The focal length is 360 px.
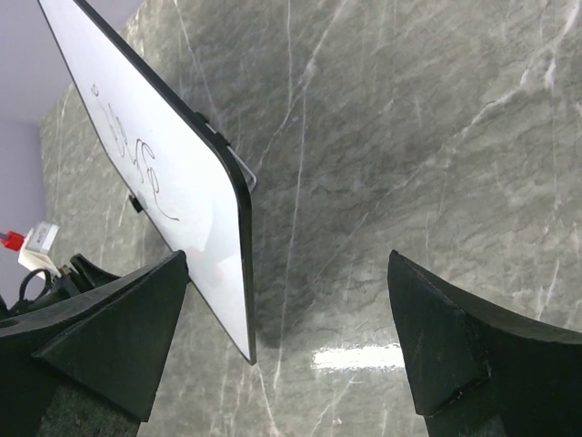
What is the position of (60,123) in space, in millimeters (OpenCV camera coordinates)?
(-514, -202, 764)

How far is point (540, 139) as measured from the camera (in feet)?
0.848

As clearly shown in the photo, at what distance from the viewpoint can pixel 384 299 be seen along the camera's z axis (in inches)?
12.86

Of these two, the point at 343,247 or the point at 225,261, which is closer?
the point at 225,261

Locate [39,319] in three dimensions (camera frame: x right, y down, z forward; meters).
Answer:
(-0.059, 0.023, 0.080)

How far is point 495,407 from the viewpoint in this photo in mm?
68

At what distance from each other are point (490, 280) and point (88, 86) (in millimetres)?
442

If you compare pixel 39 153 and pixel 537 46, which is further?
pixel 39 153

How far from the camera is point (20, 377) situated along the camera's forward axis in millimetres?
62

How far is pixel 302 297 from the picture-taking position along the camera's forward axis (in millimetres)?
381

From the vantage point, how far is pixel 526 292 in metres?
0.262

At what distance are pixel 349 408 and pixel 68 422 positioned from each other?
31.8cm

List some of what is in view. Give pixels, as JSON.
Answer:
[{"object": "board", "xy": [165, 181]}]

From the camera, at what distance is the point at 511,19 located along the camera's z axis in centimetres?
27.2

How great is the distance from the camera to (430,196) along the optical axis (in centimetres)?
30.4

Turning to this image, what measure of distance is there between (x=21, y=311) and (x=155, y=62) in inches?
15.46

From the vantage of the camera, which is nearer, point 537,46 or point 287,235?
point 537,46

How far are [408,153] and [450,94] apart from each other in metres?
0.058
